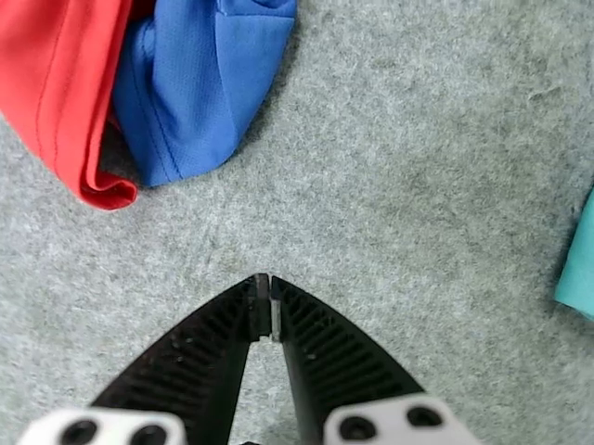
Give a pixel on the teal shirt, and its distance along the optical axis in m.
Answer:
(581,268), 0.198 m

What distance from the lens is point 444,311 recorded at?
223 mm

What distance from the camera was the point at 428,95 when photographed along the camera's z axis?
0.202 metres

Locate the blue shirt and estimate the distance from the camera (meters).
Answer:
[200, 83], 0.180 meters

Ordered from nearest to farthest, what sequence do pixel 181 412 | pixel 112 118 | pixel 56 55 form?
pixel 181 412, pixel 56 55, pixel 112 118

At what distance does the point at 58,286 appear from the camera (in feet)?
0.727

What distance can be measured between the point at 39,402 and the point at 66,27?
0.201m

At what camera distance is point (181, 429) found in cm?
7.1

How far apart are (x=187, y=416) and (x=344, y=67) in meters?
0.169

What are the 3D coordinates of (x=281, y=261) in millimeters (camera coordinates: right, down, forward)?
(-2, 23, 218)

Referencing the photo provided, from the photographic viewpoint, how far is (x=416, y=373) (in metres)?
0.230

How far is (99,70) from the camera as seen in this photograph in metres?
0.156

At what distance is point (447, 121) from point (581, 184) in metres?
0.075

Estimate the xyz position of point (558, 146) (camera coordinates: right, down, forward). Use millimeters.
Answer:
(133, -35, 206)

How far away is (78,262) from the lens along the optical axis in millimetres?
219

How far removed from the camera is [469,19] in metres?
0.194

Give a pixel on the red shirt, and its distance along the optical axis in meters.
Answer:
[66, 93], 0.153 meters

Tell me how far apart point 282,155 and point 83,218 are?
0.105 metres

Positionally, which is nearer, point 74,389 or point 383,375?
point 383,375

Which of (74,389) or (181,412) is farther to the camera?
(74,389)
